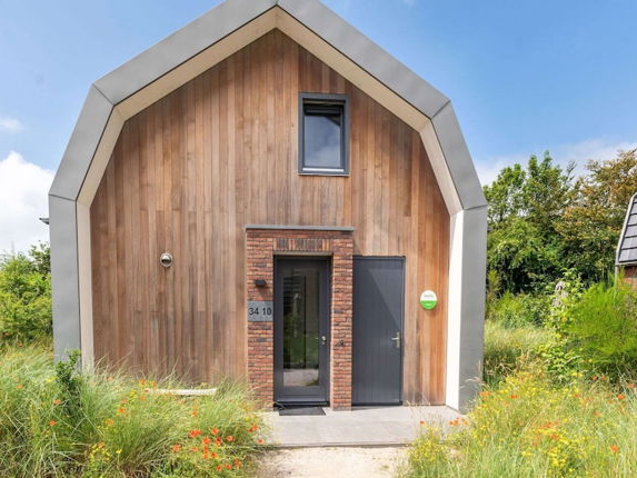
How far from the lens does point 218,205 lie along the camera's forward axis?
568 centimetres

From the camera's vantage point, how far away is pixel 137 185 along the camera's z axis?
555 cm

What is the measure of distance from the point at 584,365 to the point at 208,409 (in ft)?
18.0

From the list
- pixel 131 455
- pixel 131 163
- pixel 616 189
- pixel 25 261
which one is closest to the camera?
pixel 131 455

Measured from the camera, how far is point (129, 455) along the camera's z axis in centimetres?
338

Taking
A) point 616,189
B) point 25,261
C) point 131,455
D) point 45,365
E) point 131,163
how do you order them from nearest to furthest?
1. point 131,455
2. point 45,365
3. point 131,163
4. point 25,261
5. point 616,189

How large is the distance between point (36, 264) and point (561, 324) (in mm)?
12371

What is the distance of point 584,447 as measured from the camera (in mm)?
3288

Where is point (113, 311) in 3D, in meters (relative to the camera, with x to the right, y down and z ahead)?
(-3.29, 1.17, 5.53)

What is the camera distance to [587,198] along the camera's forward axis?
16.5 m

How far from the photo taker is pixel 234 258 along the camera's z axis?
225 inches

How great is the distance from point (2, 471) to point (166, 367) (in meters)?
2.56

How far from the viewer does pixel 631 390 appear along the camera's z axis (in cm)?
464

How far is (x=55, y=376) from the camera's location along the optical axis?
3735 mm

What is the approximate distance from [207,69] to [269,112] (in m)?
1.22

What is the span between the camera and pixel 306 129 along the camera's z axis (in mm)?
5940

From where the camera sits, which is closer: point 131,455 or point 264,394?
point 131,455

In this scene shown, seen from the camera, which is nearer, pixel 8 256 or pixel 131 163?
pixel 131 163

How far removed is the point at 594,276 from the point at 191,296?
17845mm

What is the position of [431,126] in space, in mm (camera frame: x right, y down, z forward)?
(1789, -1786, 5434)

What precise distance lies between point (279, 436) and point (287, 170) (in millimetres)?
3990

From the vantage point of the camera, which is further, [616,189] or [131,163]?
[616,189]

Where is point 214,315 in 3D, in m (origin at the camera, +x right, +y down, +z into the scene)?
(-1.73, 1.26, 5.69)
